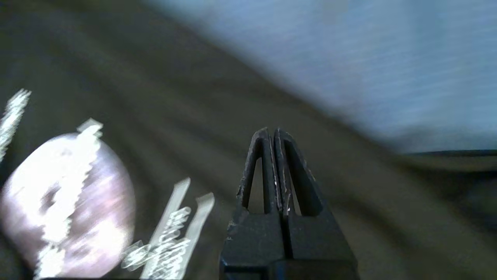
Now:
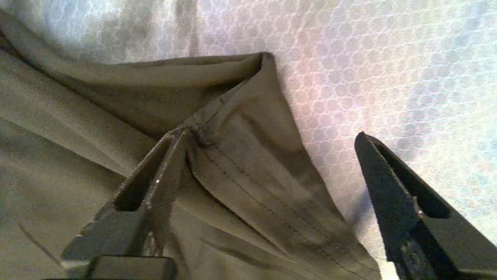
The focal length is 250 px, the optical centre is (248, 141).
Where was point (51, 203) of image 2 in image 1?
[353, 251]
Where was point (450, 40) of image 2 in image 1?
out of view
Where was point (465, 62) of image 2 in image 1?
out of view
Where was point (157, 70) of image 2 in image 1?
[451, 160]
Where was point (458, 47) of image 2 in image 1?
out of view
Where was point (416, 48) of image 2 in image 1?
out of view
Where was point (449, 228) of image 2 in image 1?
on the gripper
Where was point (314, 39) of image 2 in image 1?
out of view
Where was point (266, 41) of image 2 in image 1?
out of view
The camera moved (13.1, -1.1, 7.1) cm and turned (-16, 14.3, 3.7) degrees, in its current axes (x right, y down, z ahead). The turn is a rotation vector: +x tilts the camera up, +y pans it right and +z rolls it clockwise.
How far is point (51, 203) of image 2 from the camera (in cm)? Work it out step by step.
In image 1: (353, 251)
Lens distortion: small
With the camera's turn undone = (353, 251) rotated by (16, -14.3, -3.7) degrees = (284, 166)
Disparity in x = 284 - 51 = 233 px
Pixels from centre = 284 - 248 = 36 px
Depth = (focal length * move right - pixels from centre * move ahead) / disparity = (250 * 13.1 - 36 * 7.1) / 233 = (3275 - 255.6) / 233 = 3019.4 / 233 = 13.0 cm
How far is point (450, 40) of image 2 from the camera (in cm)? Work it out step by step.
In image 1: out of view, so can't triangulate
Estimated depth: about 13.1 cm
